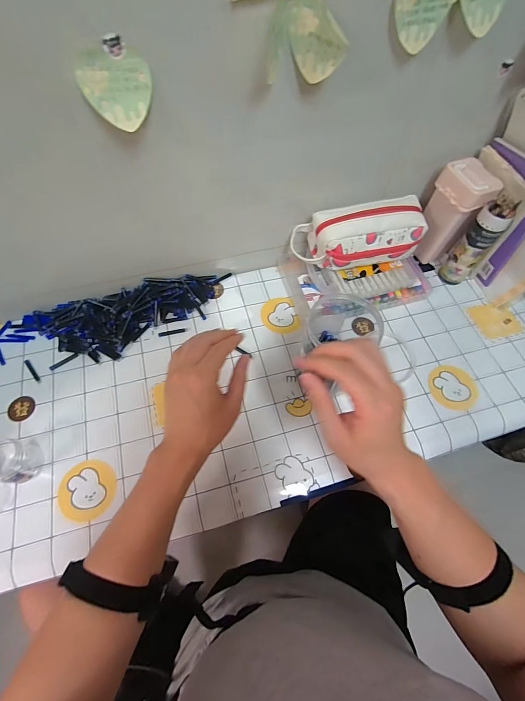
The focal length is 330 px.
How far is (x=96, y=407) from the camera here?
51.5 centimetres

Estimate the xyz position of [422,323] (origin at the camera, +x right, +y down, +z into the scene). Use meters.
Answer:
(0.300, -0.051, 0.611)

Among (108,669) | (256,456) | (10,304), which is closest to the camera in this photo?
(108,669)

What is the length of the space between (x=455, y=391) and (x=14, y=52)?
72.4 centimetres

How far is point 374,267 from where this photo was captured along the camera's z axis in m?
0.607

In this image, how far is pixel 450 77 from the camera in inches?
17.44

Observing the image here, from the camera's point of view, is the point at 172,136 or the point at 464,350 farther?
the point at 464,350

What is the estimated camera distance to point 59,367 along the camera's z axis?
0.543m

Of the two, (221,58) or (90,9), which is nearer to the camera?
(90,9)

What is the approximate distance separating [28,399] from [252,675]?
0.476 m

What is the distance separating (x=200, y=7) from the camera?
31.7 cm

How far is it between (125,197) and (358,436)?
1.541 ft

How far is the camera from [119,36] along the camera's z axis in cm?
31.7

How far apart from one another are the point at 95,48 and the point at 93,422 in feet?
1.494

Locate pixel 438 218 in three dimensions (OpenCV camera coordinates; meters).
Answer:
(0.321, -0.240, 0.595)

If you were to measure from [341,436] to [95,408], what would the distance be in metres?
0.395

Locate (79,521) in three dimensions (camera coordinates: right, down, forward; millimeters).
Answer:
(-244, 227, 435)

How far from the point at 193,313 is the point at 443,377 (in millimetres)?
454

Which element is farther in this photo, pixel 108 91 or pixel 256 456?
pixel 256 456

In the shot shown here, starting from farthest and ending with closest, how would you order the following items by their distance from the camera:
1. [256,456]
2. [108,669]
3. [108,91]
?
1. [256,456]
2. [108,91]
3. [108,669]

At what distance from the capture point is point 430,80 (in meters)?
0.440

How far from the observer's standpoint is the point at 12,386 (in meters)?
0.526

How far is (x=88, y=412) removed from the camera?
0.510 meters
